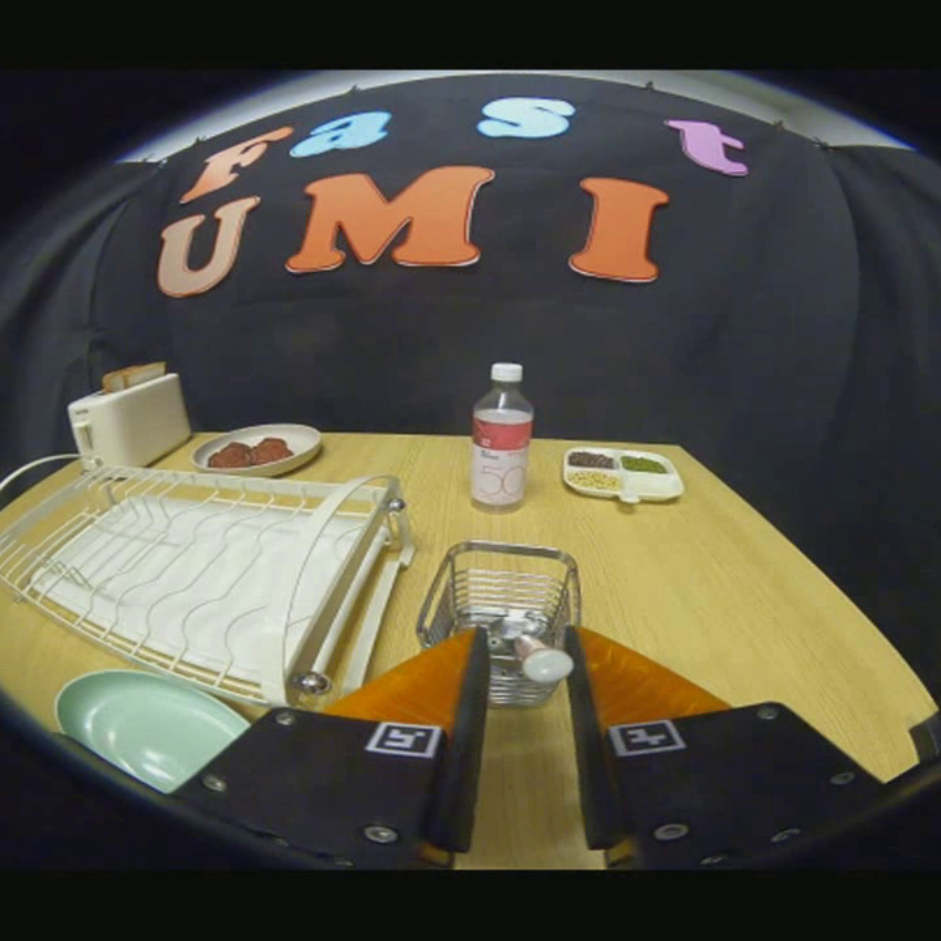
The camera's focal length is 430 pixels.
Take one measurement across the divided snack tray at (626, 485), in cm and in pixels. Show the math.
Actual size ≈ 15.5 cm
Edges: (562, 471), (681, 479)
Size in pixels = √((681 − 562)² + (479 − 471)²) = 119 px
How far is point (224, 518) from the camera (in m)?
0.390
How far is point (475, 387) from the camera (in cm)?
69.5
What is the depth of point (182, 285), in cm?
55.8
